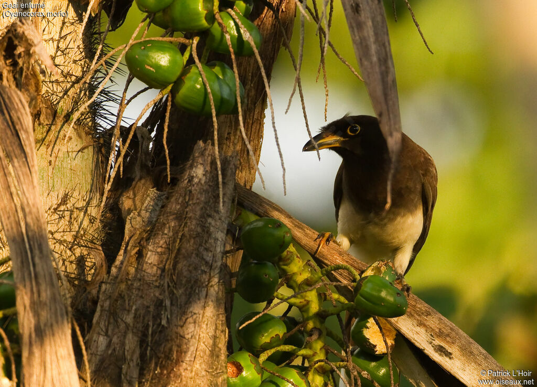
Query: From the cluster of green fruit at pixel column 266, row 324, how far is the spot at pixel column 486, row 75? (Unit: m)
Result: 0.73 m
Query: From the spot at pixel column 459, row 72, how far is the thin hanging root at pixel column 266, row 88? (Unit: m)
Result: 0.70 m
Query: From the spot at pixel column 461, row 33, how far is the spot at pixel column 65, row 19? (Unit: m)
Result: 0.76 m
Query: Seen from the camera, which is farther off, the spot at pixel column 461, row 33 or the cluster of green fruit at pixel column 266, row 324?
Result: the spot at pixel column 461, row 33
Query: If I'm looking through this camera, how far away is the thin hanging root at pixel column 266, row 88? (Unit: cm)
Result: 100 cm
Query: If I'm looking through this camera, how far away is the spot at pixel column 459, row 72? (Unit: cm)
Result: 160 cm
